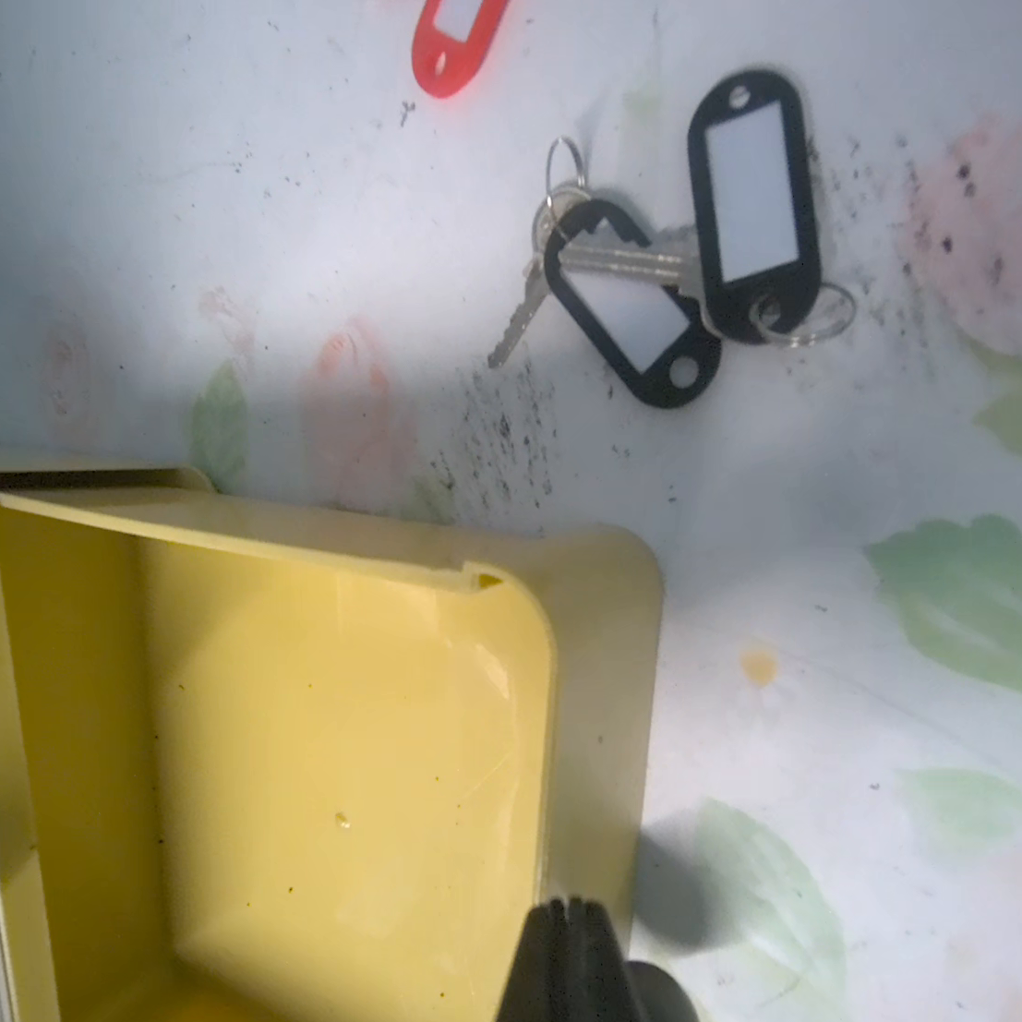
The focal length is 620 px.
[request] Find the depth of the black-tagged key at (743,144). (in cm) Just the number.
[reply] 12.5
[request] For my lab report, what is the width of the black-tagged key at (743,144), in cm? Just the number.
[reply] 2.3
